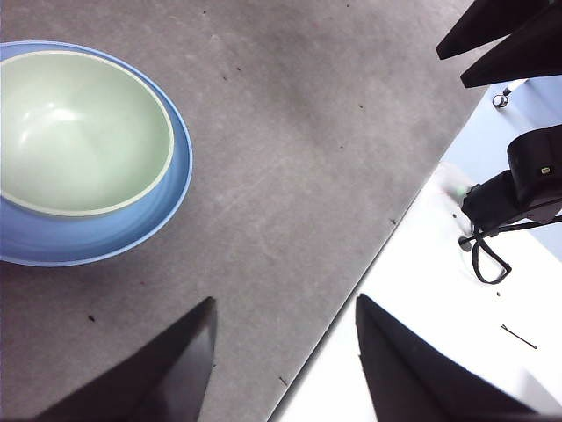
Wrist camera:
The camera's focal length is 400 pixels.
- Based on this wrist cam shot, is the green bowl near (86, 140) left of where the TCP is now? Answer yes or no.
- Yes.
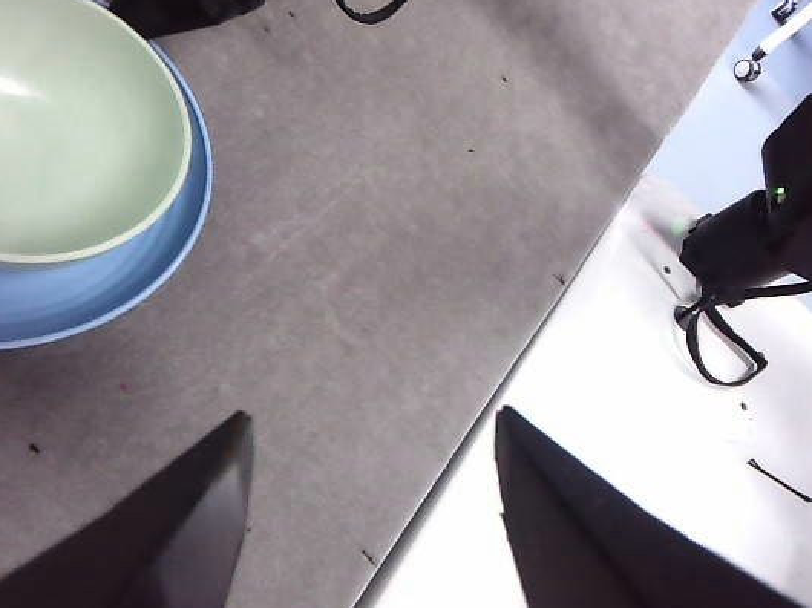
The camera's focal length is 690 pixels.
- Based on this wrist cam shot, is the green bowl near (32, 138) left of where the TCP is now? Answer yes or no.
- Yes.
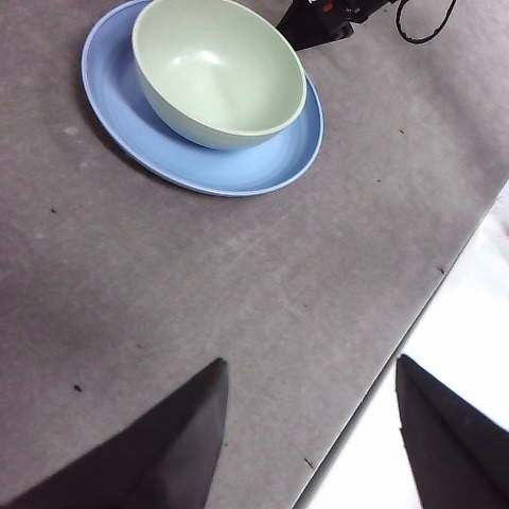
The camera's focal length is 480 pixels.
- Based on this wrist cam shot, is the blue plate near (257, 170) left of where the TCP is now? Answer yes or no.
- Yes.
